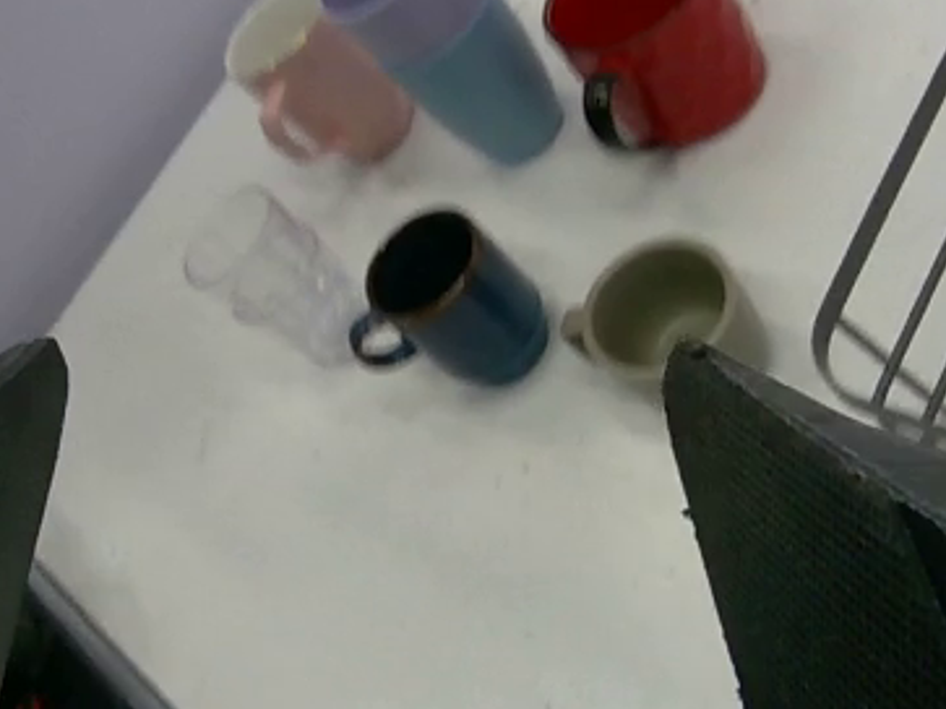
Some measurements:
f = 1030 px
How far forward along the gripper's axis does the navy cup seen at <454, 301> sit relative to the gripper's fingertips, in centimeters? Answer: 18.0 cm.
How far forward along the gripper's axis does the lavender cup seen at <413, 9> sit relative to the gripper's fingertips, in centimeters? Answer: 31.8 cm.
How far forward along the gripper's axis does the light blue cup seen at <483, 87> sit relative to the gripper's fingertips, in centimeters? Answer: 31.9 cm.
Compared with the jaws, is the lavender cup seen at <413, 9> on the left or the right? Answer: Right.
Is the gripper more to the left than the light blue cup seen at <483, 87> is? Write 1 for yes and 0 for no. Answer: 1
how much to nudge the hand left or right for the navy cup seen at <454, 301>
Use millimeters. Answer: 40 mm right.
